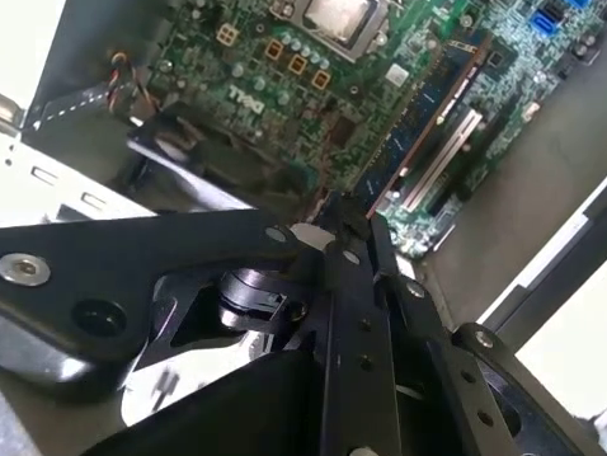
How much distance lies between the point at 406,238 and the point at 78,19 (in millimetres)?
268

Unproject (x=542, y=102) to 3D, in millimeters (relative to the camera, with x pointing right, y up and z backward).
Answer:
(170, 89, -348)

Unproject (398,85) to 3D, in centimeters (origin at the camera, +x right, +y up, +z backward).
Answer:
(6.6, 9.9, -35.1)

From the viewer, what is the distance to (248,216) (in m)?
0.11

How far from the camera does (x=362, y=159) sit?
1.232 ft

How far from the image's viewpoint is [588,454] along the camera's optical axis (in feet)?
0.28

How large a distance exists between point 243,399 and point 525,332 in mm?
215

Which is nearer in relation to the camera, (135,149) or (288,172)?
(135,149)

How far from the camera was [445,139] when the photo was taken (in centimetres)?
35.7

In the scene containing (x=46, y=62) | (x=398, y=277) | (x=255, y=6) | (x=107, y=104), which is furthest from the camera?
(x=255, y=6)

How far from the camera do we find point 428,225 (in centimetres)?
39.3

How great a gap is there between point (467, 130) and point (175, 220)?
292mm

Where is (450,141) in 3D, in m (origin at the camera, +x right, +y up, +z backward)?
(0.104, 0.061, -0.352)

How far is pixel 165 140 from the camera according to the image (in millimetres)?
255

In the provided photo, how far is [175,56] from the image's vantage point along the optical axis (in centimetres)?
35.3

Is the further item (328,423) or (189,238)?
(189,238)

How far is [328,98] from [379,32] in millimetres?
55

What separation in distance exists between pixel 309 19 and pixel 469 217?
181 mm

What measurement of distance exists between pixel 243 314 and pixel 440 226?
12.16 inches

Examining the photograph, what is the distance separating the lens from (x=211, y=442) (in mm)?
65

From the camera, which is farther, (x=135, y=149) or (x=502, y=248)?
(x=502, y=248)

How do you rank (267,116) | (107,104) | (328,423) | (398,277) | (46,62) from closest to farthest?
(328,423) → (398,277) → (46,62) → (107,104) → (267,116)

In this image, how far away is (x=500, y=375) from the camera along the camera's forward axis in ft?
0.33
